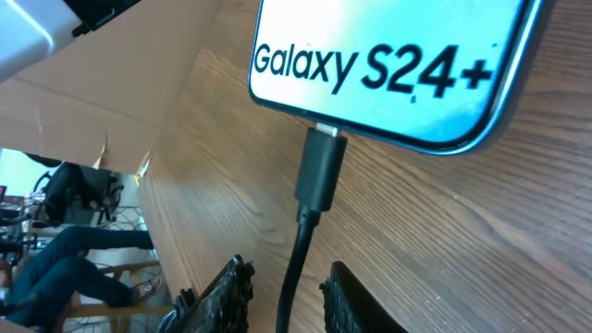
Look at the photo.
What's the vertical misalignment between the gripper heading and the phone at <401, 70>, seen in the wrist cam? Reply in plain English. Looking through the wrist camera, the vertical separation between the gripper's forward line and the phone at <401, 70> is 6.4 centimetres up.
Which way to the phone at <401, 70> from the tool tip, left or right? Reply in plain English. To grasp the phone at <401, 70>, the jaws have to slide right.
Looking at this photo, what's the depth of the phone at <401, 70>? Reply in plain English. From the lens, the phone at <401, 70> is about 5.8 centimetres away.
